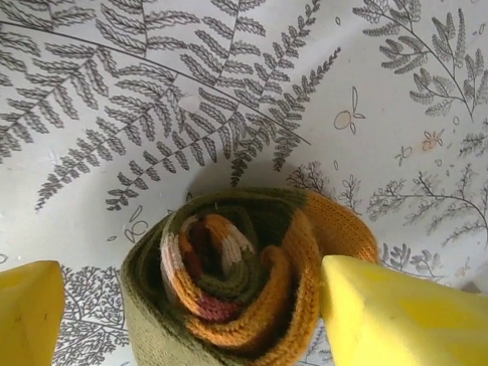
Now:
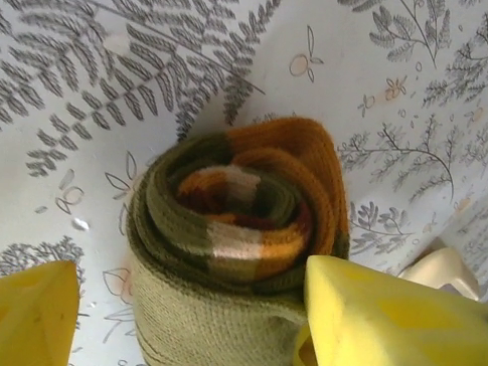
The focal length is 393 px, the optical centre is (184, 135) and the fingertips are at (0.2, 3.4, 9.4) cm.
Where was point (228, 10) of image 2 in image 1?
[284, 75]
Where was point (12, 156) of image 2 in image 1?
[95, 193]
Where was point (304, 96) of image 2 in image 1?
[346, 146]
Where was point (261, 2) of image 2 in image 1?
[313, 67]
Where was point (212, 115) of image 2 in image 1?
[263, 162]
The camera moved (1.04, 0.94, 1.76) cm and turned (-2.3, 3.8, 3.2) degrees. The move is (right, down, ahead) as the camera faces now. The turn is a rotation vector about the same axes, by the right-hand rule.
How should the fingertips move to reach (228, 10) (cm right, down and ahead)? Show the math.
Same point in image 1: (284, 75)
Lens distortion: small
Corrected for the turn = (284, 75) rotated by (2.3, -3.8, -3.2) degrees = (253, 55)
Shift in y = 55 − 10 = 45 px
Pixels from centre = 55 − 135 = -80 px
Depth = (focal length × move down − pixels from centre × move ahead) / shift = (393 × 0.94 − (-80) × 1.76) / 45 = (369.42 − (-140.8)) / 45 = 510.22 / 45 = 11.3 cm
Right of the camera = (x − centre x) × depth / focal length = (228 − 184) × 11.3 / 393 = 1.3 cm
Down from the camera = (y − centre y) × depth / focal length = (10 − 135) × 11.3 / 393 = -3.6 cm
From the fingertips = (right, down, depth) − fingertips = (1.3, -3.6, 11.3) − (0.2, 3.4, 9.4) = (1.1, -7.0, 1.9) cm
Between the fingers? no
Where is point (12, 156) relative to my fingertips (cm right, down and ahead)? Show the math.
Same point in image 1: (95, 193)
Lens distortion: small
Corrected for the turn = (95, 193) rotated by (2.3, -3.8, -3.2) degrees = (71, 183)
Shift in x = 71 − 12 = 59 px
Pixels from centre = 71 − 184 = -113 px
Depth = (focal length × move right − pixels from centre × move ahead) / shift = (393 × 1.04 − (-113) × 1.76) / 59 = (408.72 − (-198.88)) / 59 = 607.6 / 59 = 10.3 cm
Right of the camera = (x − centre x) × depth / focal length = (12 − 184) × 10.3 / 393 = -4.5 cm
Down from the camera = (y − centre y) × depth / focal length = (156 − 135) × 10.3 / 393 = 0.6 cm
From the fingertips = (right, down, depth) − fingertips = (-4.5, 0.6, 10.3) − (0.2, 3.4, 9.4) = (-4.7, -2.8, 0.9) cm
Between the fingers? no
